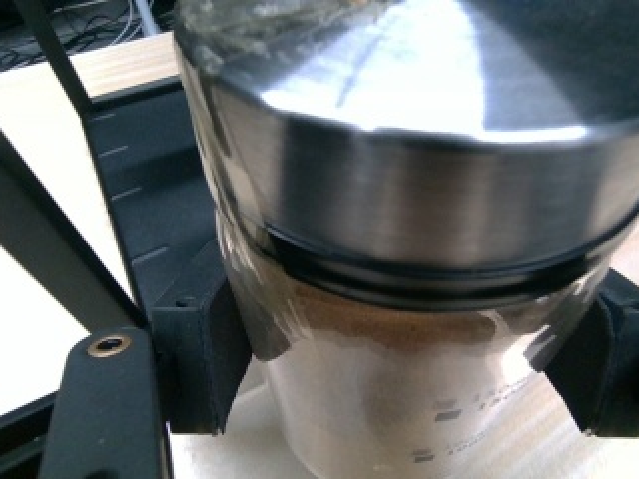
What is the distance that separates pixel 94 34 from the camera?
6.956 ft

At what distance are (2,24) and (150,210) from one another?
2.411 meters

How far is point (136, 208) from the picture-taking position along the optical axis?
0.214 metres

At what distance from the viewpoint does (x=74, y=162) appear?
0.276 meters

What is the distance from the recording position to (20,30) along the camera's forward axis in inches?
80.29

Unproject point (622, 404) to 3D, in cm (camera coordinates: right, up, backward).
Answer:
(5.2, -2.8, -7.0)

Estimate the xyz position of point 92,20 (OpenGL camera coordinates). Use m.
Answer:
(-1.083, 1.051, -2.148)

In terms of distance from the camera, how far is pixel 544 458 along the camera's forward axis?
6.37 inches

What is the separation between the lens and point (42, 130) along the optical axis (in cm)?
30.1

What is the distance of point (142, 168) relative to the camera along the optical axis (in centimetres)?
23.4

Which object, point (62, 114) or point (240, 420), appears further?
point (62, 114)

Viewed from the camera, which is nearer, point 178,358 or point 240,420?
point 178,358

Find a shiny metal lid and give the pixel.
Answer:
(444, 128)

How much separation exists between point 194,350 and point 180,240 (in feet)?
0.447

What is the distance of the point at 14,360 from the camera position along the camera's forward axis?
20.4cm

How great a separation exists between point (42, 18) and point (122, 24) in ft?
7.487

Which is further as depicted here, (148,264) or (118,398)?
(148,264)
